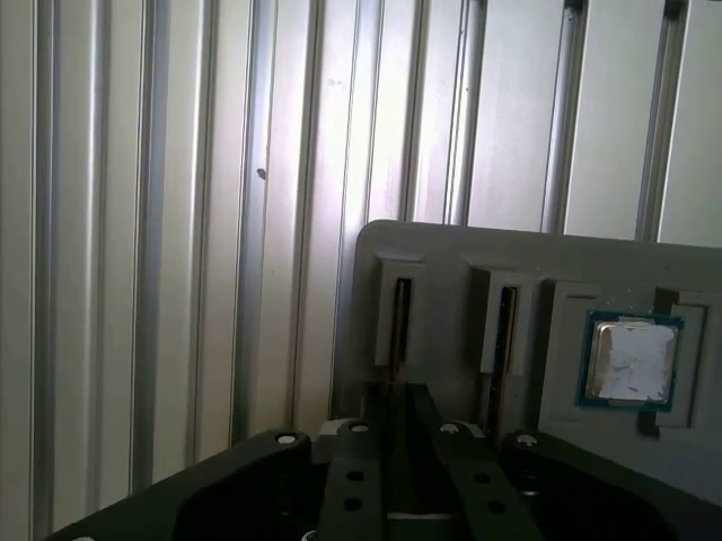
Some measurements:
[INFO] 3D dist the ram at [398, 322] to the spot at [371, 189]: 0.06 meters
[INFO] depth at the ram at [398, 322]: 0.15 meters
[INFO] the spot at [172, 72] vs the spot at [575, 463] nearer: The spot at [575, 463]
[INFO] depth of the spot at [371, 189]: 0.17 meters
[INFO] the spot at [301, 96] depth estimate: 0.17 meters
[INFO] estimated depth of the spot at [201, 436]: 0.18 meters
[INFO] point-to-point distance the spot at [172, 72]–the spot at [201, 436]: 0.14 meters
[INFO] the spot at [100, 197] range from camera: 0.17 meters
